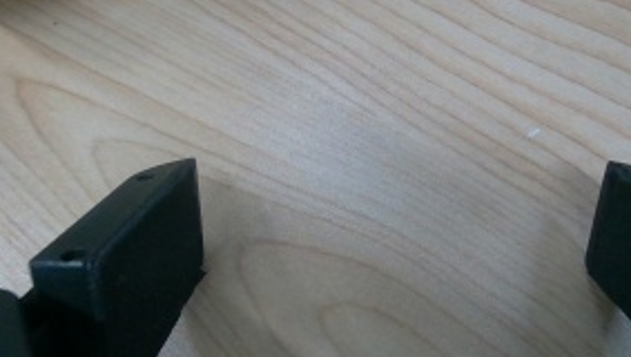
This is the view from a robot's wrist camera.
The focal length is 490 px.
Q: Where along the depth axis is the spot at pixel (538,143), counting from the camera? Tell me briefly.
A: Close to 111 mm.
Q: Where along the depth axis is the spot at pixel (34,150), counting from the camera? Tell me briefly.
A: Close to 119 mm.
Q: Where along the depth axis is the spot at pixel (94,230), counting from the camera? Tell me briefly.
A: Close to 66 mm.
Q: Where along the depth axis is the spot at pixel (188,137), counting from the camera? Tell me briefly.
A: Close to 118 mm.
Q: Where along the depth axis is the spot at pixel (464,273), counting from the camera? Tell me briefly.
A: Close to 99 mm.
